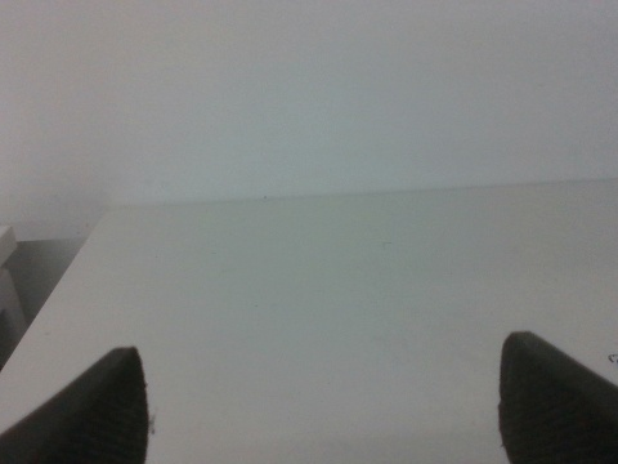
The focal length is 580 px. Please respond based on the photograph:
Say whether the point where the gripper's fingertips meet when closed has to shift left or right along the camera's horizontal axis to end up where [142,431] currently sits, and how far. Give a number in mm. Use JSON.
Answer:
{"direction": "left", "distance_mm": 37}

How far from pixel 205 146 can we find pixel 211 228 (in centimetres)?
9.3

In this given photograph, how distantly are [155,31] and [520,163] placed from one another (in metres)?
0.406

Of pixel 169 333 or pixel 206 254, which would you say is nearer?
pixel 169 333

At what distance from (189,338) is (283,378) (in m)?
0.087

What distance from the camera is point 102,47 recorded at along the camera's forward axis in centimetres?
58.3

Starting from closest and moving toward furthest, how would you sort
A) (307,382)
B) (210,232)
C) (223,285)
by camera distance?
(307,382) < (223,285) < (210,232)

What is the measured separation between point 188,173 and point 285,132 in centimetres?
11.6

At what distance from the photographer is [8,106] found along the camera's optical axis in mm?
609

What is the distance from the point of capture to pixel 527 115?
614 millimetres

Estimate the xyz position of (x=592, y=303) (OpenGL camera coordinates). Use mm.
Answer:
(214, -54, -438)

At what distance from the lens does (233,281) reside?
500 millimetres

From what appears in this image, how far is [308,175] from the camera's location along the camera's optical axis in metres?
0.642

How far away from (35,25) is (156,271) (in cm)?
27.3

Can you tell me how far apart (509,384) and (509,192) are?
56.0cm

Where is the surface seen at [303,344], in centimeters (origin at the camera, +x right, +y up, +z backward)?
(-0.4, -8.0, -41.5)

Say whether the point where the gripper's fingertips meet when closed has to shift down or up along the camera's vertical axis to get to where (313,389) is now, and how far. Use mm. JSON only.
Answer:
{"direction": "down", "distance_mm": 72}

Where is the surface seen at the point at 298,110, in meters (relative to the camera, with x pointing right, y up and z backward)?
(-0.011, 0.127, -0.610)

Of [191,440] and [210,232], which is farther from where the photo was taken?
[210,232]

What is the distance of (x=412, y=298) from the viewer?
1.510 ft

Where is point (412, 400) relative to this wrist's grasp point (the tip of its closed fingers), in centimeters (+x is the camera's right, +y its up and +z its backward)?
(5.9, -7.4, -23.9)

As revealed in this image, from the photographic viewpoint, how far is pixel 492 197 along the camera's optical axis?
2.055 feet

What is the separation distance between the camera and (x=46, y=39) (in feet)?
1.901

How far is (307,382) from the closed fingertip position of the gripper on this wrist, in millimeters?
269

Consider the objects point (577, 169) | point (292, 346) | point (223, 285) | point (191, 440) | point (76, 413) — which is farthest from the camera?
point (577, 169)

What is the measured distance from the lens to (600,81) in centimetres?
60.0

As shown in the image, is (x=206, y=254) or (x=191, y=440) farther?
(x=206, y=254)
